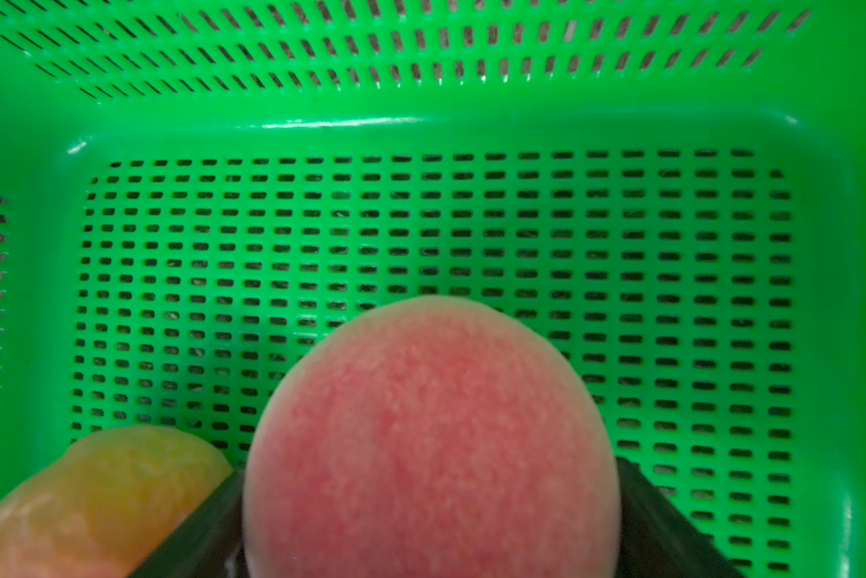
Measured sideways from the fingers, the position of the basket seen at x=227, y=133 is 8.6 cm to the left.
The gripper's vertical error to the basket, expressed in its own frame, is 6.1 cm up.
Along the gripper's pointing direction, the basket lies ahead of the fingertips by 9.8 cm.
